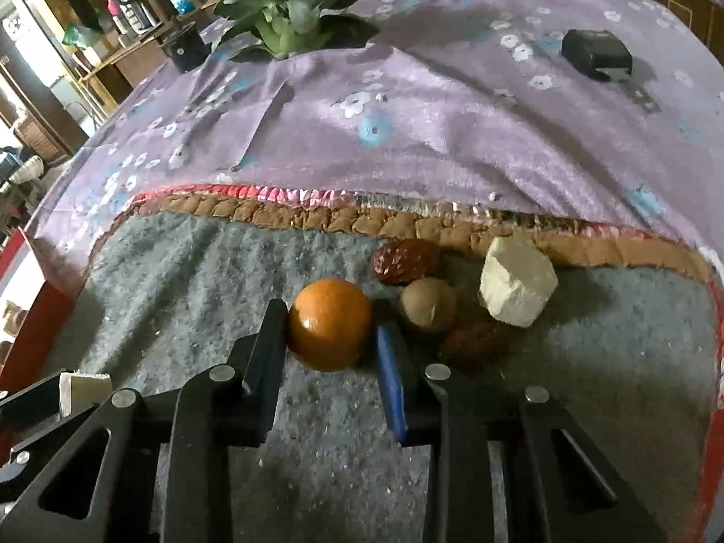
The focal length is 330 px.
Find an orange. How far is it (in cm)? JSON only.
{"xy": [330, 331], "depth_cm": 10.4}
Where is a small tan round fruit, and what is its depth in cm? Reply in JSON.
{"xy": [429, 304], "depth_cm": 10.5}
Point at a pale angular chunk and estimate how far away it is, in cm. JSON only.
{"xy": [518, 288], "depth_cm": 9.0}
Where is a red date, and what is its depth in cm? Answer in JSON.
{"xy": [405, 261], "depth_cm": 12.4}
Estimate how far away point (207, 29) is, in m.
0.568
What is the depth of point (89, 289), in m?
0.204
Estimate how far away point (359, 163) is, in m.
0.180
